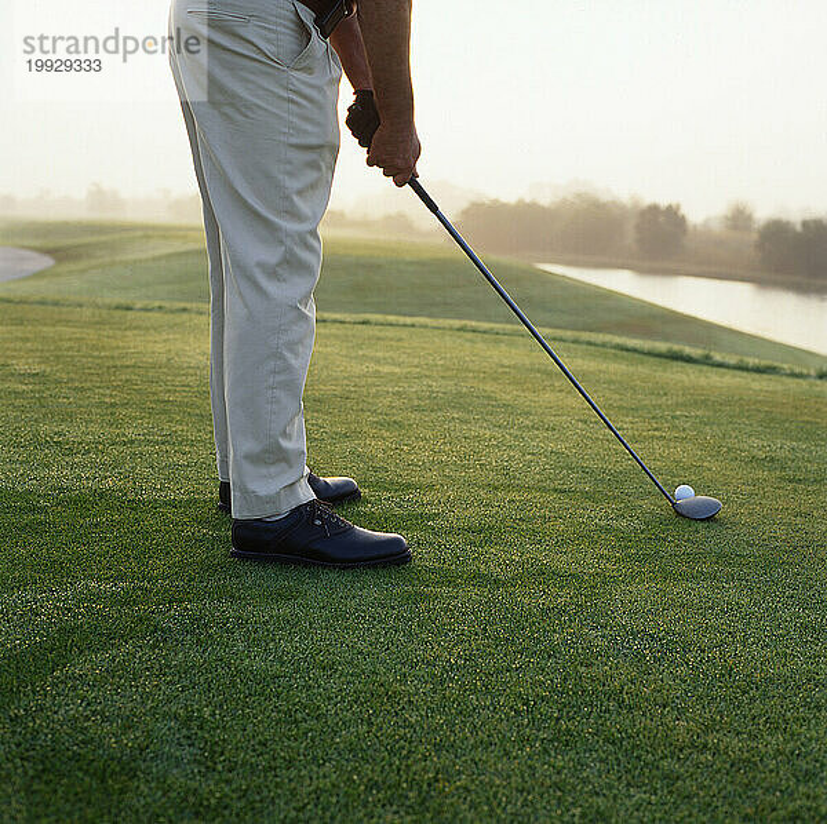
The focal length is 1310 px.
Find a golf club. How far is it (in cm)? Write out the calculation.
Position in the image: (678, 506)
Edges: (408, 181), (700, 520)
Size in pixels = √((700 − 408)² + (520 − 181)²) = 447 px
Actual size ≈ 84.6 cm
Distance = focal length × actual size ÷ size in pixels = 1310 × 84.6 ÷ 447 = 247.9 cm
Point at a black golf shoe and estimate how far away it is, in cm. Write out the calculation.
Position in the image: (316, 540)
Edges: (233, 533), (410, 550)
Size in pixels = √((410 − 233)² + (550 − 533)²) = 178 px
Actual size ≈ 29.0 cm
Distance = focal length × actual size ÷ size in pixels = 1310 × 29.0 ÷ 178 = 213.4 cm
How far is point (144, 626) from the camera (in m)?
1.896
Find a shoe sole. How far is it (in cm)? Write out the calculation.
Position in the image: (324, 564)
Edges: (230, 554), (411, 560)
Size in pixels = √((411 − 230)² + (560 − 554)²) = 181 px
Actual size ≈ 29.7 cm
Distance = focal length × actual size ÷ size in pixels = 1310 × 29.7 ÷ 181 = 215.0 cm
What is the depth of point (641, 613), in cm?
201.7
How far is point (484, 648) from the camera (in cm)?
188.2
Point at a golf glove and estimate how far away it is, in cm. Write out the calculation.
Position in the image: (363, 117)
Edges: (363, 88), (363, 148)
Size in pixels = 148 − 88 = 60 px
Actual size ≈ 10.5 cm
Distance = focal length × actual size ÷ size in pixels = 1310 × 10.5 ÷ 60 = 229.2 cm
